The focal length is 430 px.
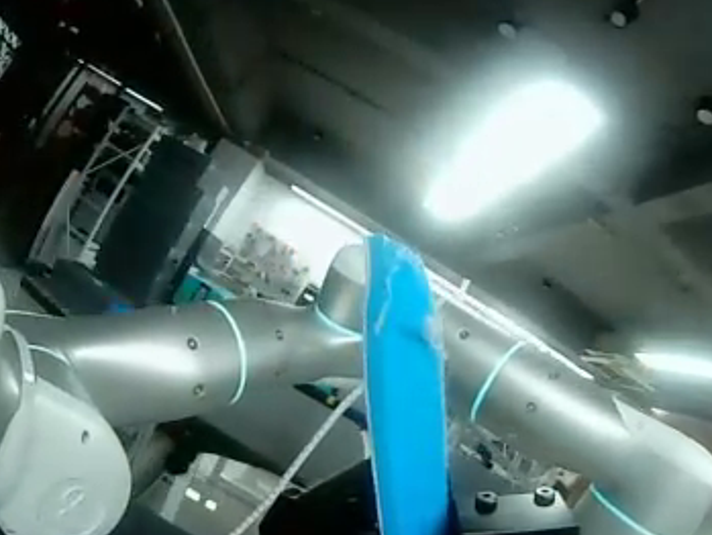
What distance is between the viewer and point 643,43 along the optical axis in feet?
4.90

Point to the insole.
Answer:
(404,464)

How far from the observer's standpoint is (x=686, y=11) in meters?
1.18

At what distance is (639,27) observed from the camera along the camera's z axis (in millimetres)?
1440

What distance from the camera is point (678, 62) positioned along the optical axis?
1.42 meters

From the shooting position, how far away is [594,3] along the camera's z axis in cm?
151.0

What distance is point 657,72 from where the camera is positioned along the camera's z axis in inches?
61.06
